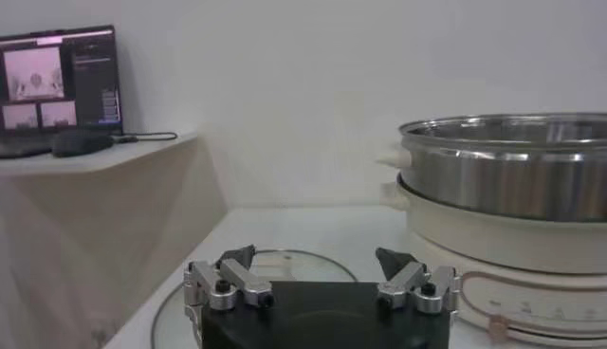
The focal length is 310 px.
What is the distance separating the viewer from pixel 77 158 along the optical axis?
49.4cm

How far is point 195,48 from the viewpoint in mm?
731

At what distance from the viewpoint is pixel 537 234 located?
0.963 ft

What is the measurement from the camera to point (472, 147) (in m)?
0.315

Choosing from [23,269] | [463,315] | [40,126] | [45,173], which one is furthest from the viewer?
[23,269]

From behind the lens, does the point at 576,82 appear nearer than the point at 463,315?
No

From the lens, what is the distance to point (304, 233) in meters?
0.640

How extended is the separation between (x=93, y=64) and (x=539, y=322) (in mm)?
967

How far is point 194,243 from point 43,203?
465mm

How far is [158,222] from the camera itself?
34.00 inches

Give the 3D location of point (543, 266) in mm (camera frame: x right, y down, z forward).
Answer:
(230, 87, 297)

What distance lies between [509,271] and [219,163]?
655 millimetres

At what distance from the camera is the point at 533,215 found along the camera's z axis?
293 mm

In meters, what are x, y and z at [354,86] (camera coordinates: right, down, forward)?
(0.111, -0.201, 0.703)

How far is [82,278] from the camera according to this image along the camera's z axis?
95.1cm

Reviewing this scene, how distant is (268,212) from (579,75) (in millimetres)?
719

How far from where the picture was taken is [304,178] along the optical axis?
2.537 feet

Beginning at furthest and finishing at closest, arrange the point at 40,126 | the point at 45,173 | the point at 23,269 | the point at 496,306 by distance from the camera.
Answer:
the point at 23,269
the point at 40,126
the point at 45,173
the point at 496,306

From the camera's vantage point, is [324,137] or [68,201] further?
[68,201]

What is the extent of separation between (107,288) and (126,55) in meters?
0.690

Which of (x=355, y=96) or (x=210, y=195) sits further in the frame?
(x=210, y=195)

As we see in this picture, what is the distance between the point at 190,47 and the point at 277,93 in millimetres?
233

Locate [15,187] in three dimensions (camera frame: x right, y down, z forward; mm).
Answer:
(-834, 32, 889)
